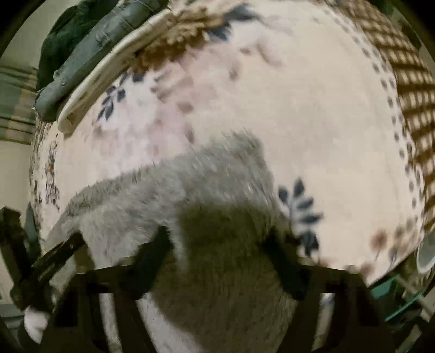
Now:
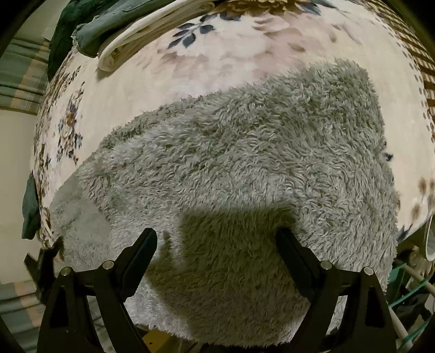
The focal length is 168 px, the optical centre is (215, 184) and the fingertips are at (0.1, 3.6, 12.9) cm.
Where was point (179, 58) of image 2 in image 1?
[103, 133]
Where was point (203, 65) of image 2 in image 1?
[117, 142]
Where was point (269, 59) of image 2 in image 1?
[158, 130]
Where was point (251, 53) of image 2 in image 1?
[145, 126]
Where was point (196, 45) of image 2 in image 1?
[113, 117]
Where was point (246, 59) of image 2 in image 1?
[142, 133]
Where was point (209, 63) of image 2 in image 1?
[120, 139]
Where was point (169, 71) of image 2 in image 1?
[98, 146]
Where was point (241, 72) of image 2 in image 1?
[138, 150]
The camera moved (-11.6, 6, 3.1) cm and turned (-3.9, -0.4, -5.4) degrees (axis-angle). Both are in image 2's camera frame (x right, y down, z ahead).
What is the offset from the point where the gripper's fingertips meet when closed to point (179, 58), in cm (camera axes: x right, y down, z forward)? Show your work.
In image 1: (103, 133)
Lens distortion: too large to triangulate
Depth by eye ~ 17.9 cm
Right of the camera ~ -5.0 cm
Down from the camera ~ -17.4 cm
From the fingertips = (right, down, depth) - fingertips = (-5.0, -17.4, 17.9) - (0.1, 3.6, 12.9) = (-5.1, -21.0, 5.0) cm
Between the fingers? no
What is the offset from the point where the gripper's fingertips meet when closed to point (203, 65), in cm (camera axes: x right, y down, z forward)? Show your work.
In image 1: (117, 142)
Lens distortion: too large to triangulate
Depth by eye ~ 16.7 cm
Right of the camera ~ -1.5 cm
Down from the camera ~ -14.6 cm
From the fingertips = (right, down, depth) - fingertips = (-1.5, -14.6, 16.7) - (0.1, 3.6, 12.9) = (-1.6, -18.2, 3.8) cm
Between the fingers? no
